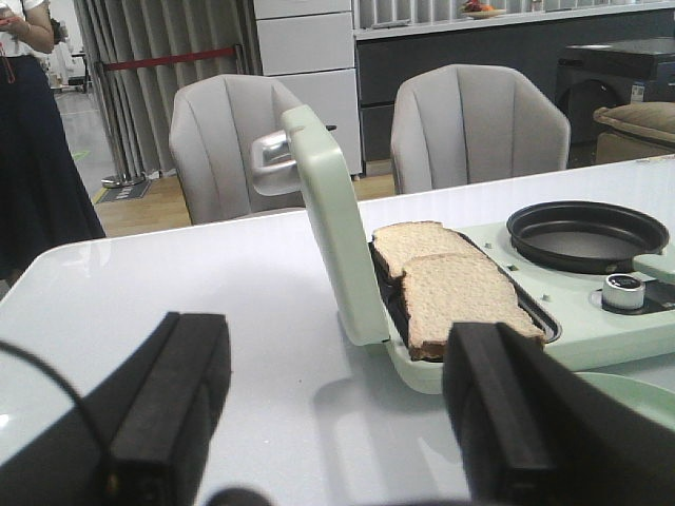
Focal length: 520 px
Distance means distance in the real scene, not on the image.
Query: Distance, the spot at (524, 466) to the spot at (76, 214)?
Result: 2267 mm
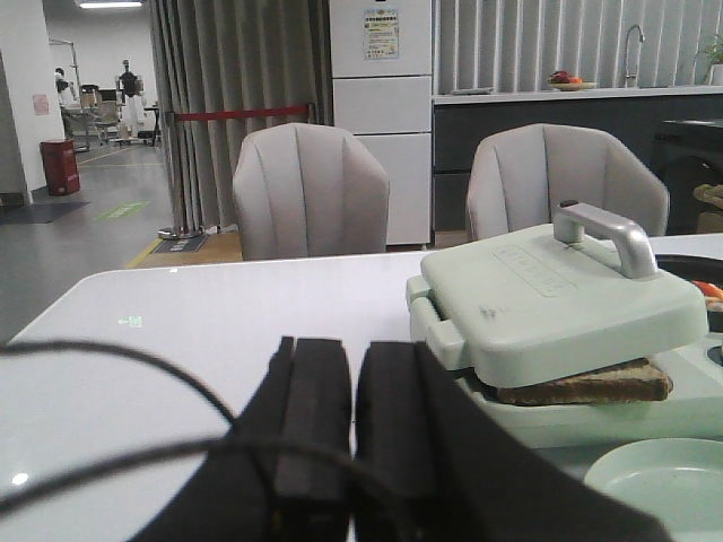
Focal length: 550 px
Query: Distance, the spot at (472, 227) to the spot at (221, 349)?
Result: 845 mm
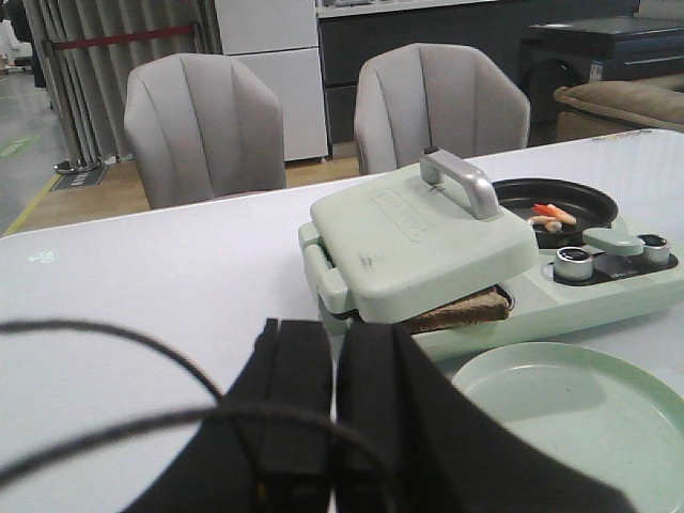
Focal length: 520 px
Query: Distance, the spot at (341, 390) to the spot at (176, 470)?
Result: 40 mm
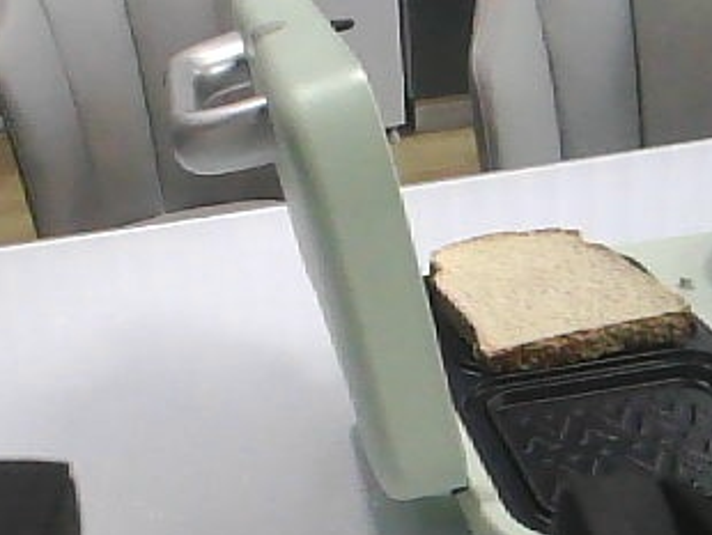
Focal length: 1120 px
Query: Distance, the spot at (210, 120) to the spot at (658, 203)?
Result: 575 mm
